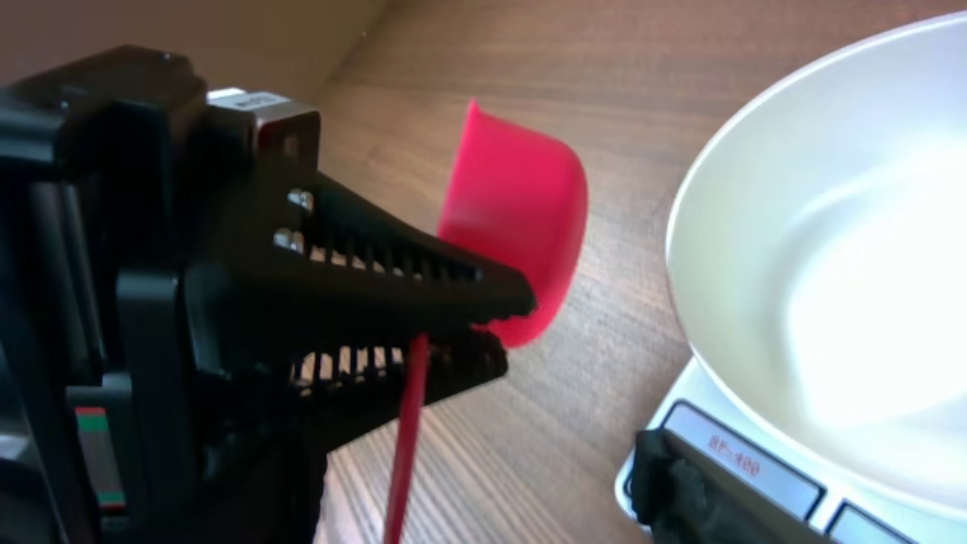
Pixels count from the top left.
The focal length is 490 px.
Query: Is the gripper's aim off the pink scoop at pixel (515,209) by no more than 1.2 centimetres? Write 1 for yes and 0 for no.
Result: 0
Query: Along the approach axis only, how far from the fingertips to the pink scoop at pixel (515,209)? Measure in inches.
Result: 2.7 inches
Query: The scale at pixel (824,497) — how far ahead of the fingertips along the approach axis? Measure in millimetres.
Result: 68 millimetres
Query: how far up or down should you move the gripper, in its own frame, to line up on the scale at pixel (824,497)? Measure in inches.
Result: 3.6 inches down
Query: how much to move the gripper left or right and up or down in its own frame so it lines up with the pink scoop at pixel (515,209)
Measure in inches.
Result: 0.4 inches to the right, 1.1 inches up
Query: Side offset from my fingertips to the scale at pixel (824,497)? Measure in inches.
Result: 5.4 inches to the right
